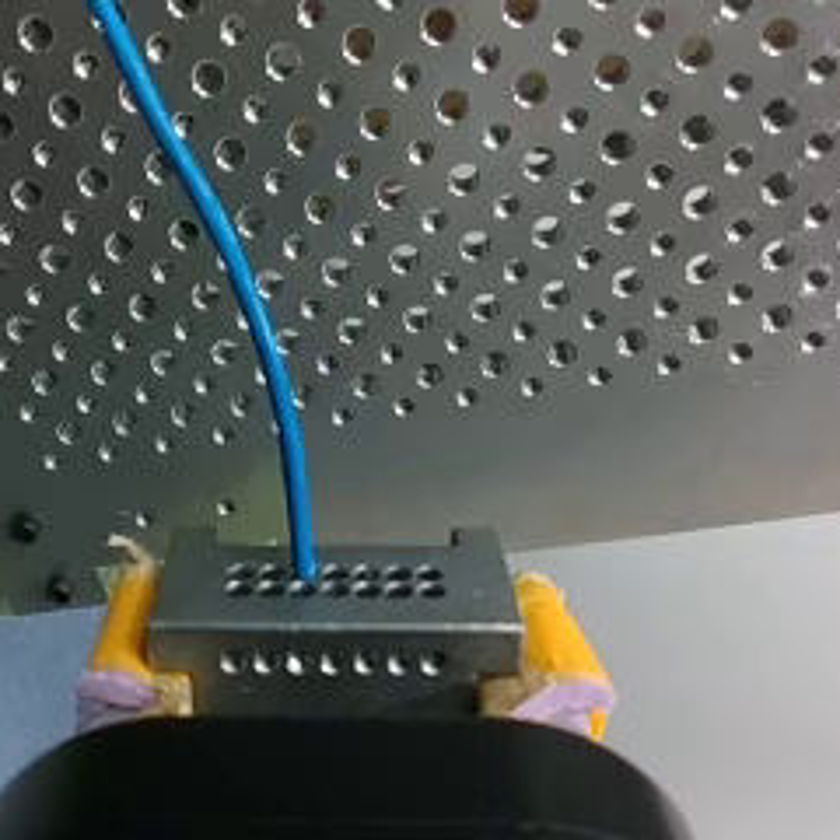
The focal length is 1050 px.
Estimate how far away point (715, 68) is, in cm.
26.0
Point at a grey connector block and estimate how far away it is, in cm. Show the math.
Pixel: (330, 607)
Edge pixels: (152, 621), (519, 621)
Apparent size = 519 - 152 = 367 px
True size: about 3.9 cm
Depth = focal length * true size / apparent size = 1050 * 3.9 / 367 = 11.2 cm
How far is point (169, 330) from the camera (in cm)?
31.7
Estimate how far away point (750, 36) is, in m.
0.255
